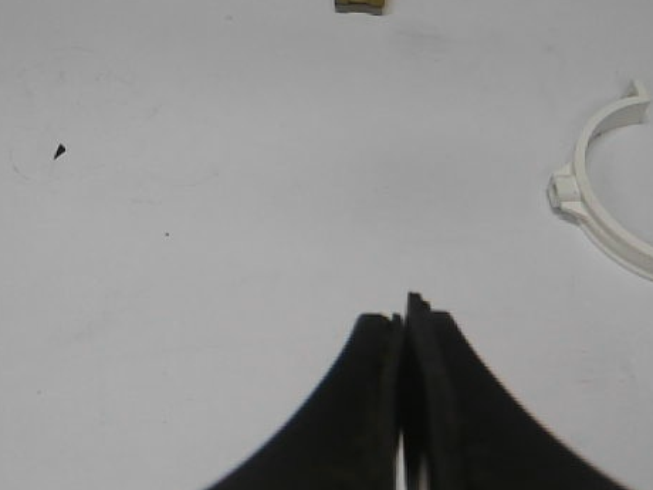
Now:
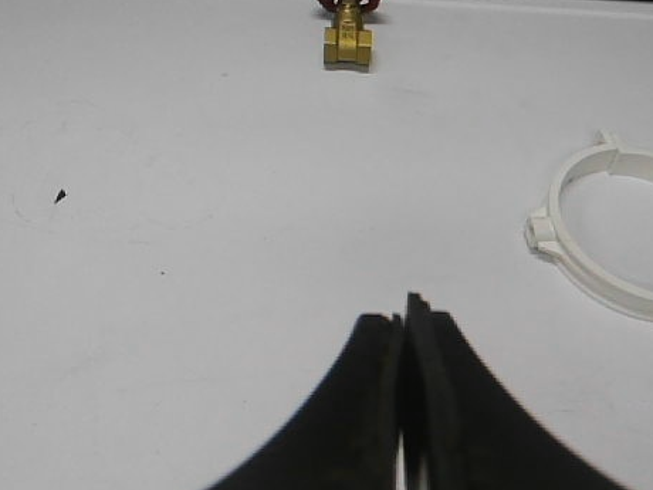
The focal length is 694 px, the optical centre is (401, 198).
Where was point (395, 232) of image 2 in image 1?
[410, 190]
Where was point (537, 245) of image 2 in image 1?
[560, 205]
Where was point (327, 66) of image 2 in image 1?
[338, 7]
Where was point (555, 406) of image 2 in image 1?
[575, 377]
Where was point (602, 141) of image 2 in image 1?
[634, 92]
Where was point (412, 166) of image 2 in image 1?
[428, 119]
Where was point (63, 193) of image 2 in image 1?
[62, 149]
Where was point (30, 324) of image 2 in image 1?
[33, 288]
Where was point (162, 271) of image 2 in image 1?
[168, 233]
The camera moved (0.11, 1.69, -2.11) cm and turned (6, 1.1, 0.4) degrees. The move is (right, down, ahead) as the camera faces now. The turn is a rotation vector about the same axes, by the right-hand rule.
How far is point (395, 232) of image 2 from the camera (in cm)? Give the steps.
In image 1: (410, 190)
Lens distortion: small
Corrected for the turn = (410, 190) rotated by (-6, -1.1, -0.4) degrees = (397, 263)
Parallax in y = 263 - 232 = 31 px
Pixels from centre = 263 - 198 = 65 px
Depth = (focal length · move down - pixels from centre · move ahead) / parallax = (694 · 1.69 - 65 · (-2.11)) / 31 = (1172.86 - (-137.15)) / 31 = 1310.01 / 31 = 42.3 cm
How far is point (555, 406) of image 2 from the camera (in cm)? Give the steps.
In image 1: (575, 377)
Lens distortion: small
Corrected for the turn = (575, 377) rotated by (-6, -1.1, -0.4) degrees = (568, 455)
Parallax in y = 455 - 406 = 49 px
Pixels from centre = 455 - 198 = 257 px
Depth = (focal length · move down - pixels from centre · move ahead) / parallax = (694 · 1.69 - 257 · (-2.11)) / 49 = (1172.86 - (-542.27)) / 49 = 1715.13 / 49 = 35.0 cm
